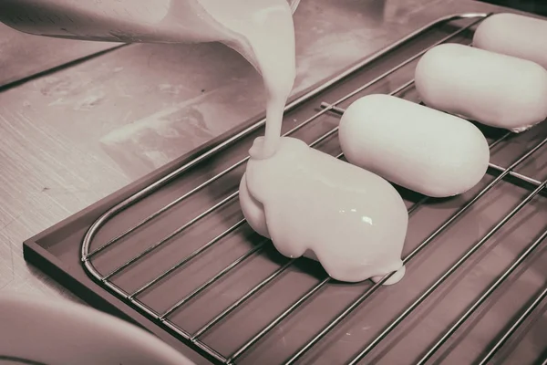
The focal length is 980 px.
The oval glazed pastry @ column 325, row 212 is roughly 6.2cm across.
From the viewpoint of this photo, the oval glazed pastry @ column 325, row 212 is 57.5cm away.
Measured end to end, the oval glazed pastry @ column 325, row 212 is approximately 11.0cm.
